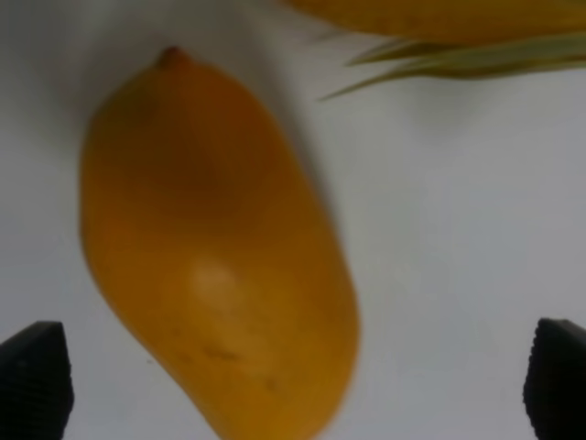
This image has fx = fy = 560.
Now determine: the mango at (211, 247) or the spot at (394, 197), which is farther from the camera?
the spot at (394, 197)
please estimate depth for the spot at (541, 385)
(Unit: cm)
11.7cm
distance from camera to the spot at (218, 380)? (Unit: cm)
14.0cm
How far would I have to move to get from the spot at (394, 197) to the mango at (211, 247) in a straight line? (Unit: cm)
7.7cm
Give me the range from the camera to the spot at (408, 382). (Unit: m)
0.209m
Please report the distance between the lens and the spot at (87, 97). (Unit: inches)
6.3in
